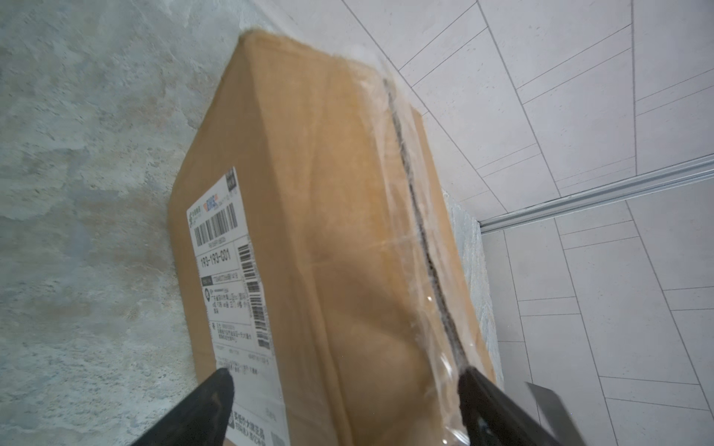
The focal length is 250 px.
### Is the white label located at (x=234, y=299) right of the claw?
no

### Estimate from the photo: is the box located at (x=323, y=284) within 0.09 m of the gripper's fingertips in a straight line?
yes

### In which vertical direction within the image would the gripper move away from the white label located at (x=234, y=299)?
down

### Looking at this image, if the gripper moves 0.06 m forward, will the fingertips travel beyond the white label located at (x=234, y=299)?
yes

